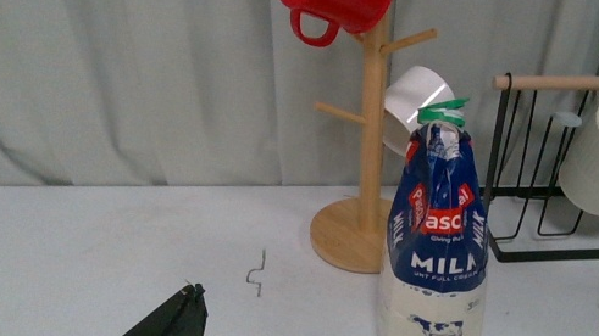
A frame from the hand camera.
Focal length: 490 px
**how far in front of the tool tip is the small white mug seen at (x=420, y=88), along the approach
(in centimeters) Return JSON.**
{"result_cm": 37.8}

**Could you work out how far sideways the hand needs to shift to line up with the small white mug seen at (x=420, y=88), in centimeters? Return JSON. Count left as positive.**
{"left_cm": -5.8}

